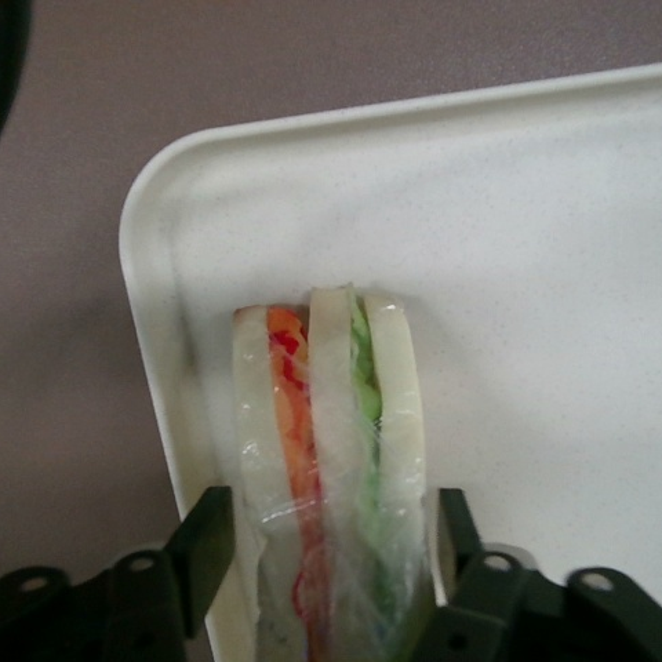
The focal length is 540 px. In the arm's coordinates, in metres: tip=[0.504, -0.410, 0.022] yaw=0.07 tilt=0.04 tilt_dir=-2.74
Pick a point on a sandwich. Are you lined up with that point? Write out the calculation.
Sandwich: pixel (330, 457)
Spot straight below the gripper: (337, 509)
Error right in the image ≈ 0.001 m
Error up in the image ≈ 0.028 m
Image right, in the arm's axes = (cos(yaw), sin(yaw)) = (cos(0.07), sin(0.07)) = (0.998, 0.070)
Image up, in the arm's axes = (-sin(yaw), cos(yaw)) = (-0.070, 0.998)
Move = error right · image right + error up · image up = 0.001 · (0.998, 0.070) + 0.028 · (-0.070, 0.998) = (-0.001, 0.028) m
New position = tip + move = (0.504, -0.410) + (-0.001, 0.028) = (0.503, -0.382) m
Distance to move = √((-0.001)² + 0.028²) = 0.028 m
Lined up (within 0.02 m)? 0.028 ≥ 0.02, so no
